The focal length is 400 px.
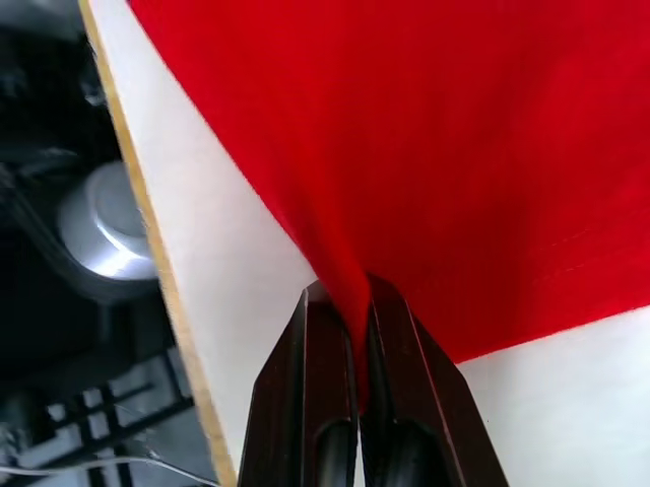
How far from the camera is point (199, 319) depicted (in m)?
0.117

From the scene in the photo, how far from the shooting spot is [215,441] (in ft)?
0.370

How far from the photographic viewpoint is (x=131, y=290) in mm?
307

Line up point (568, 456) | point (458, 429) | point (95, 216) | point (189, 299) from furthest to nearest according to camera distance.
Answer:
point (95, 216)
point (189, 299)
point (568, 456)
point (458, 429)

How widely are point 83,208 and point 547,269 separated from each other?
28.8cm

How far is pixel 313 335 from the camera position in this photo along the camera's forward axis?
2.60 inches

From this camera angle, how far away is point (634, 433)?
80 millimetres

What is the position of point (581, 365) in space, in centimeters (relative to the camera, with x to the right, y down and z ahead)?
(5.4, 2.6, 8.3)

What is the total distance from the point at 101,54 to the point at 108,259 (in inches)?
6.93

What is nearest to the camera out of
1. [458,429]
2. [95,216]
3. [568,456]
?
[458,429]

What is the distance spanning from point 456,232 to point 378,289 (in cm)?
2.7

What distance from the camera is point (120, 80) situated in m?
0.135

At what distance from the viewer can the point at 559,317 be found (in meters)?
0.088

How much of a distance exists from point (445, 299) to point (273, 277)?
0.043 metres

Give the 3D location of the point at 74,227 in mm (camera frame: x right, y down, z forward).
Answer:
(-177, -9, 278)

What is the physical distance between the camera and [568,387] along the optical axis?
0.083 metres

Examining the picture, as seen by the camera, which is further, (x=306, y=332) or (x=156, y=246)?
(x=156, y=246)

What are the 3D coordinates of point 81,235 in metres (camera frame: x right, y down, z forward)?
(-0.171, -0.003, 0.277)

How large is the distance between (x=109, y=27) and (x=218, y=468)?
149 millimetres

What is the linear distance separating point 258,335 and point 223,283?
0.059 ft

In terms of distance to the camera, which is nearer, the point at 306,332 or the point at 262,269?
the point at 306,332

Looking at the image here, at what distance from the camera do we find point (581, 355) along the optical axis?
0.083 m

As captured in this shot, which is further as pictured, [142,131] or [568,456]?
[142,131]
